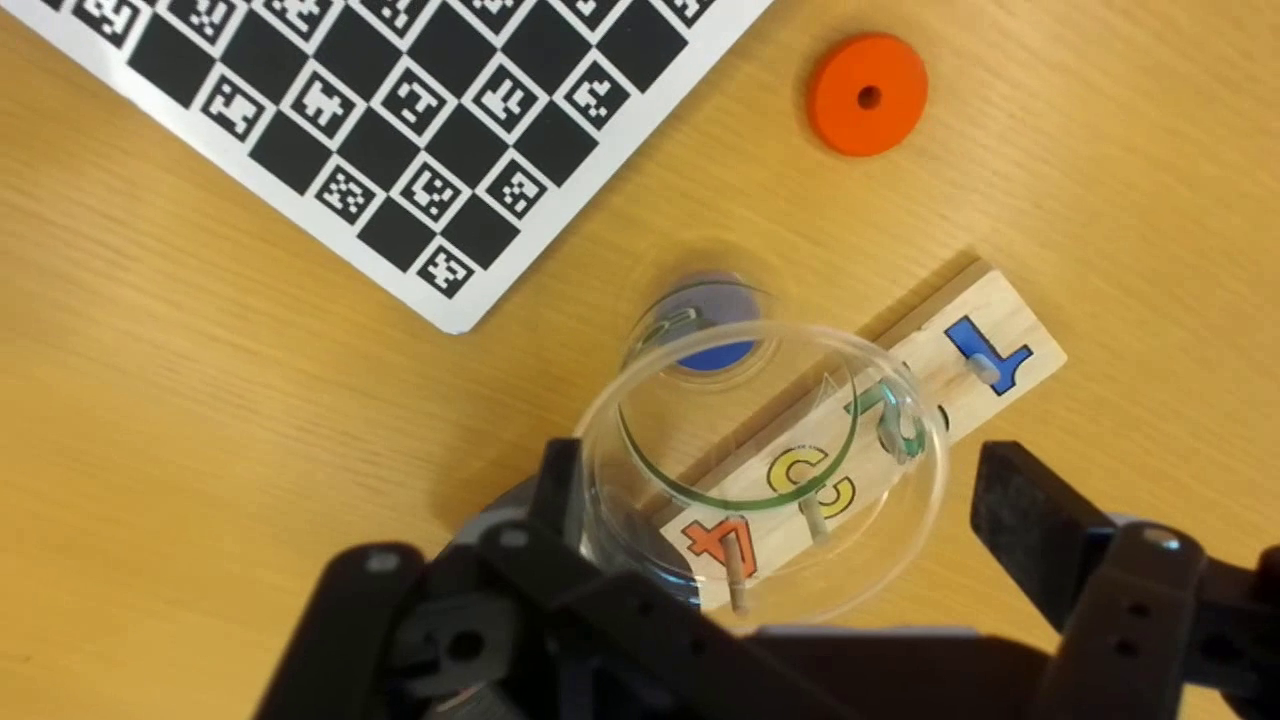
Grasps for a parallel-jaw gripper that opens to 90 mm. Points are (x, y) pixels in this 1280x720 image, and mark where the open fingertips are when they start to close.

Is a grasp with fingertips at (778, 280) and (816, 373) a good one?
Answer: No

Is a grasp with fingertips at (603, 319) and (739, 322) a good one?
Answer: No

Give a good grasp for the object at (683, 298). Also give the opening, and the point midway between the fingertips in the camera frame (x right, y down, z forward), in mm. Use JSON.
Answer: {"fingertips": [[683, 262], [724, 360]], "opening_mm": 40, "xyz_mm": [21, -18, 251]}

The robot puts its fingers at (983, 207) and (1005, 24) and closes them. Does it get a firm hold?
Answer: No

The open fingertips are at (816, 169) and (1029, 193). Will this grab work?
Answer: No

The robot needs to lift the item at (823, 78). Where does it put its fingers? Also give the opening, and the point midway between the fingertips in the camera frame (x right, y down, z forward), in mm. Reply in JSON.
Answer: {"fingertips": [[817, 179], [913, 2]], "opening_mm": 59, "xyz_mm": [71, -87, 238]}

